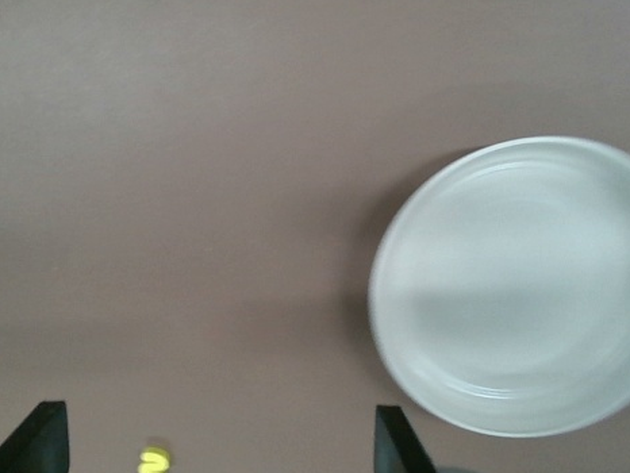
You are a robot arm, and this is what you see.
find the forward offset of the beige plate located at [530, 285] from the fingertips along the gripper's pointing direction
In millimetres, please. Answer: 183 millimetres
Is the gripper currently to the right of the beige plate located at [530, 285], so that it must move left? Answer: No
